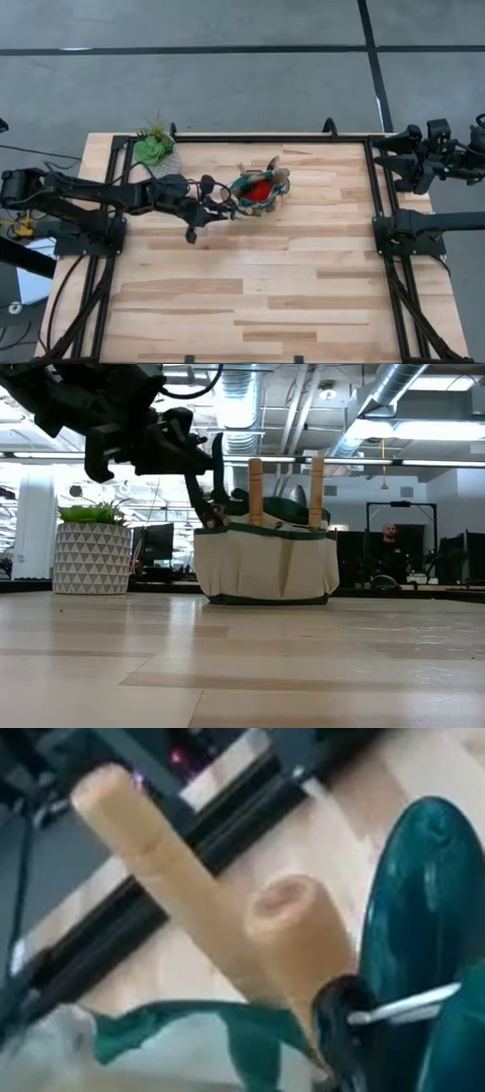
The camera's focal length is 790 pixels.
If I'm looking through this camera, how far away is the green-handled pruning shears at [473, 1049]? 6.8 centimetres.
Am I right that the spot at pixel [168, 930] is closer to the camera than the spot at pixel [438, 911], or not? No.
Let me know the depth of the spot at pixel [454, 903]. 9.4 centimetres.
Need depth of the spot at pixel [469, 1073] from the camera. 6.8 centimetres.
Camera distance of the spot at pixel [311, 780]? 57.8 centimetres.
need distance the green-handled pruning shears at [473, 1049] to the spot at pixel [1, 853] 465.9 centimetres.
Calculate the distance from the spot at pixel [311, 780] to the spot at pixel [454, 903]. 49.3 centimetres.
